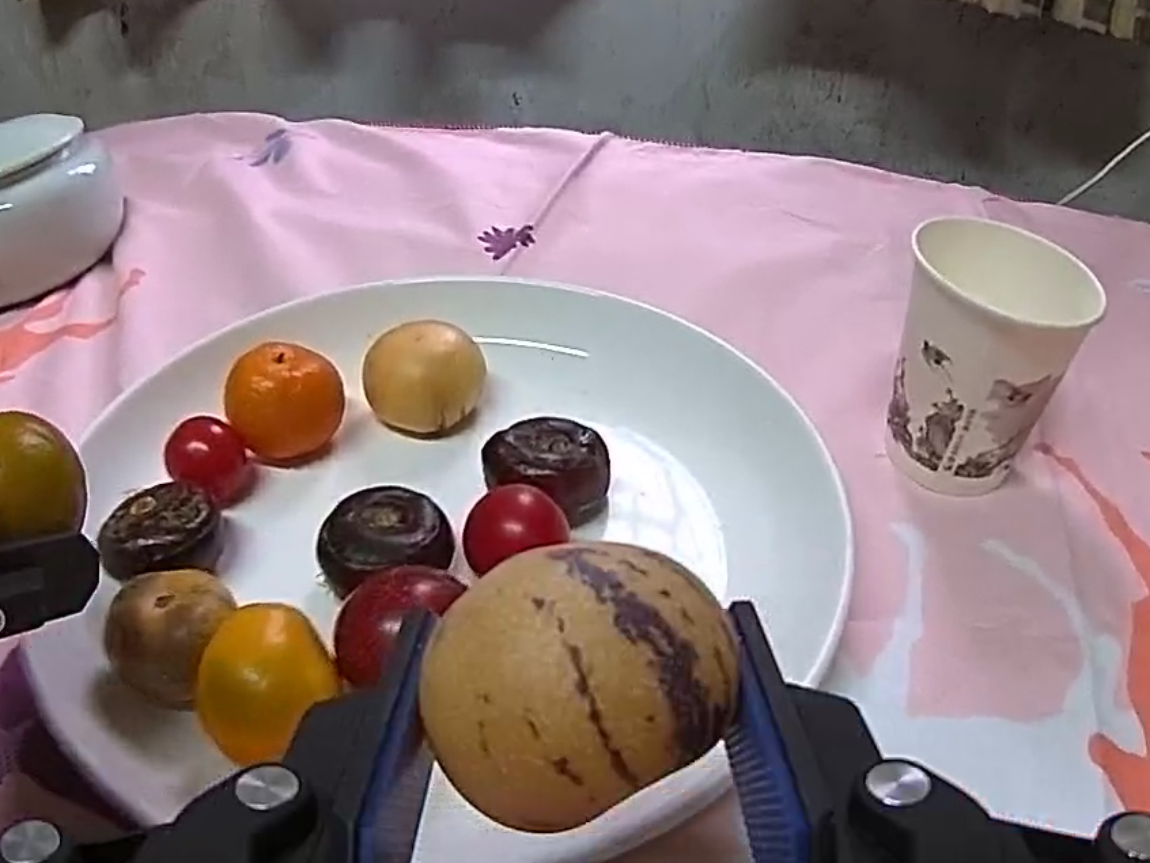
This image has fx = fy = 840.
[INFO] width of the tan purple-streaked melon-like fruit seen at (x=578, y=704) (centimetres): 3.9
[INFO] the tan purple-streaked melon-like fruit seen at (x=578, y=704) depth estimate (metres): 0.087
